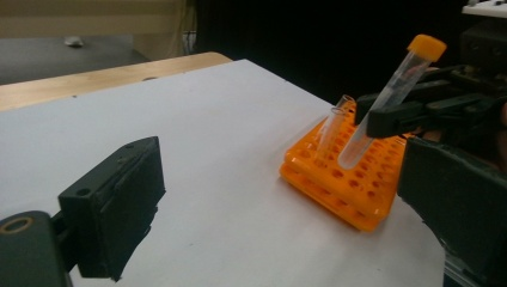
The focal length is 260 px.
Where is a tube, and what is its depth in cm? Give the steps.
Position in the image: (384, 101)
Opposite edges: (338, 161), (433, 39)
Size in pixels = √((433 − 338)² + (161 − 39)²) = 155 px
True size ≈ 11.1 cm
Depth = focal length × true size ÷ size in pixels = 260 × 11.1 ÷ 155 = 18.6 cm
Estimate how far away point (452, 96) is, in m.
0.218
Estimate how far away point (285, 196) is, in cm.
31.4
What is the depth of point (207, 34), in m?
1.420
